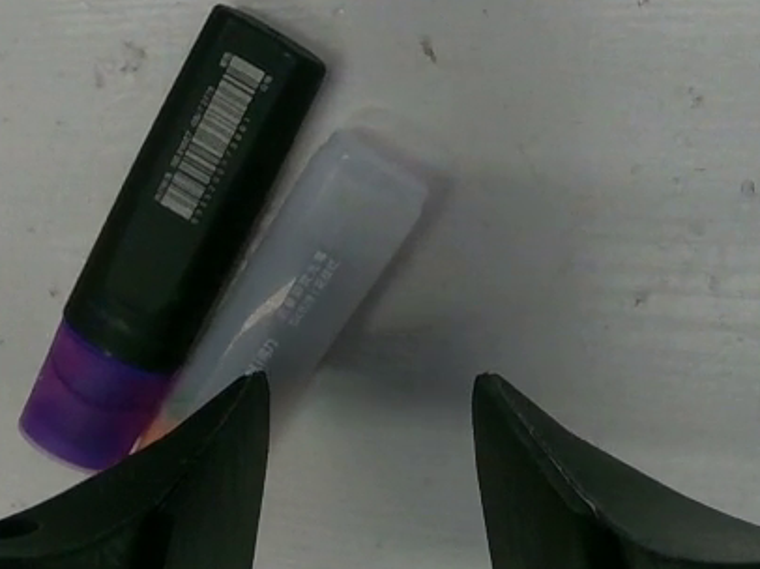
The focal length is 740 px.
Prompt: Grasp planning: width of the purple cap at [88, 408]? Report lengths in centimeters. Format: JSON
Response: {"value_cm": 2.5}

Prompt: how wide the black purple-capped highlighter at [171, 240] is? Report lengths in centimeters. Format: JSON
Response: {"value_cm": 2.6}

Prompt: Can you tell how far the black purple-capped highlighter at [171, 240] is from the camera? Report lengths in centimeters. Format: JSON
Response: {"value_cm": 14.4}

